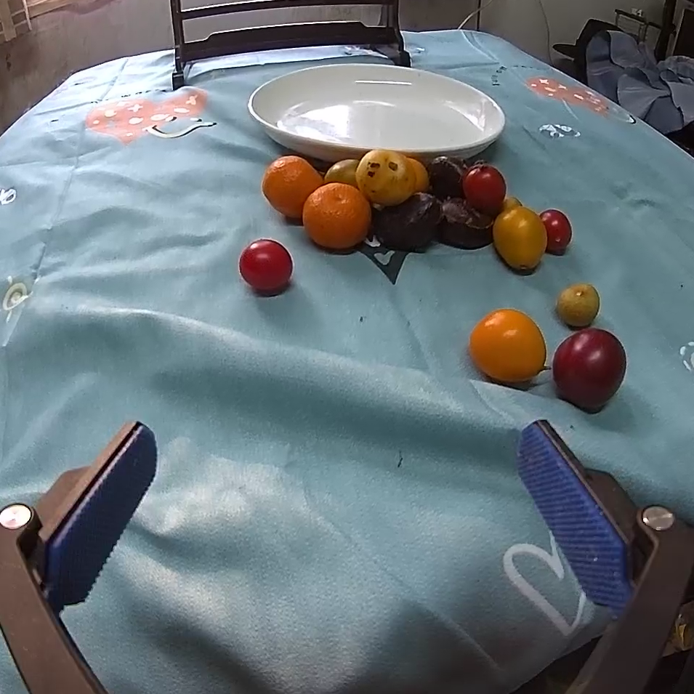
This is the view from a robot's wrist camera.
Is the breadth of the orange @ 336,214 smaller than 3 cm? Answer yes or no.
no
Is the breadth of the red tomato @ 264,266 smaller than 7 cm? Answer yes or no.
yes
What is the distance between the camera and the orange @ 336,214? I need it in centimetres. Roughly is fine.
It's roughly 28 cm from the lens.
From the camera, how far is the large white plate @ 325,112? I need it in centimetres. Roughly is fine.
Close to 46 cm.
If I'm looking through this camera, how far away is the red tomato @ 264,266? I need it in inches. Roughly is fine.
Somewhere near 10 in.
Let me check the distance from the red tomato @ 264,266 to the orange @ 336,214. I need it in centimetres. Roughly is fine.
Roughly 6 cm in a straight line.
